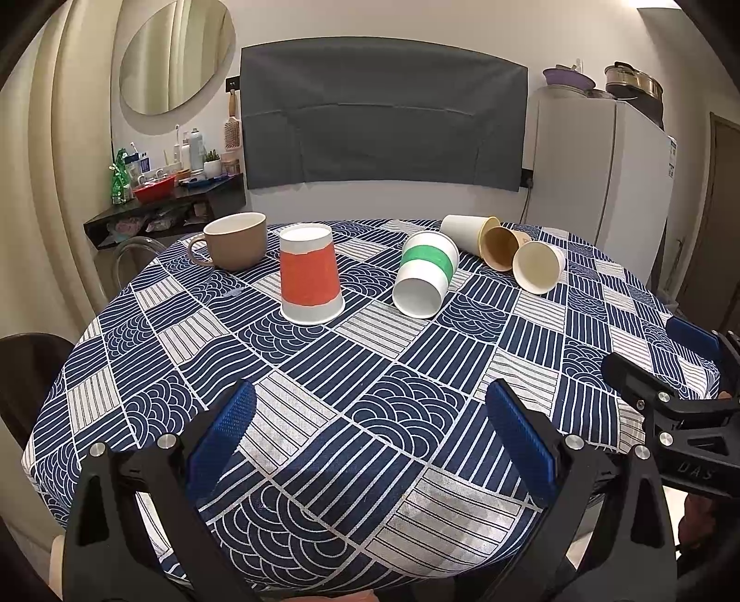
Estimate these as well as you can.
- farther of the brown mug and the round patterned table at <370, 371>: brown mug
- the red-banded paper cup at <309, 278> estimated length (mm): 107
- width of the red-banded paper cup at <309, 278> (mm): 60
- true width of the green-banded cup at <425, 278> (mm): 59
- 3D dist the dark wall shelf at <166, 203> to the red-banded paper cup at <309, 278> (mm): 829
